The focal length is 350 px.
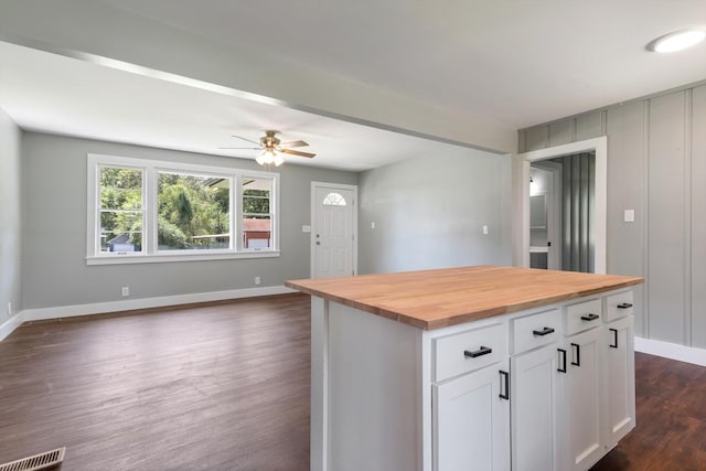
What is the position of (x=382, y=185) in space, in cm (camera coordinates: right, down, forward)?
(55, -94, 660)

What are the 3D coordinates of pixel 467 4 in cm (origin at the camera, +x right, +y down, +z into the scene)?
(63, -127, 192)

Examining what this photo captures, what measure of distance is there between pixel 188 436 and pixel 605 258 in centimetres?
383

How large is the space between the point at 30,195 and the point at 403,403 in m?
5.40

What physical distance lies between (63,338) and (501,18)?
4.83m

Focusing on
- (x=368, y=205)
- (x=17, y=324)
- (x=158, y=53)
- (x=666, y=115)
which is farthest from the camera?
(x=368, y=205)

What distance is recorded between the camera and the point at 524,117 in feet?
12.3

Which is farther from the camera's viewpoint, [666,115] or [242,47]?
[666,115]

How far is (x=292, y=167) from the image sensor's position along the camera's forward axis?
636 centimetres

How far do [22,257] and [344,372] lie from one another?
16.4 ft

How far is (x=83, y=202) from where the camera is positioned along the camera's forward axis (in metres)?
4.66

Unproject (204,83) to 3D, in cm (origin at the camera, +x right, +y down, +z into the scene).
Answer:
(-95, -98, 224)

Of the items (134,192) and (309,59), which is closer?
(309,59)

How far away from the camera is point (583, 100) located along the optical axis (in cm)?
328

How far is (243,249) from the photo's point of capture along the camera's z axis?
19.5 feet

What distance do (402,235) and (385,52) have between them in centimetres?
405

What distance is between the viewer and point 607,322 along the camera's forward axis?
1.65 m

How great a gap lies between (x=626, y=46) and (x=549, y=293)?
2061 millimetres

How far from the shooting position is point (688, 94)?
2.93 meters

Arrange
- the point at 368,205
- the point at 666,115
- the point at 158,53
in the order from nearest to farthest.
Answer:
the point at 158,53
the point at 666,115
the point at 368,205

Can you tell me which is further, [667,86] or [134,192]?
[134,192]

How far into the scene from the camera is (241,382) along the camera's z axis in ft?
8.52

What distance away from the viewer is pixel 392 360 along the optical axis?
1.12 metres
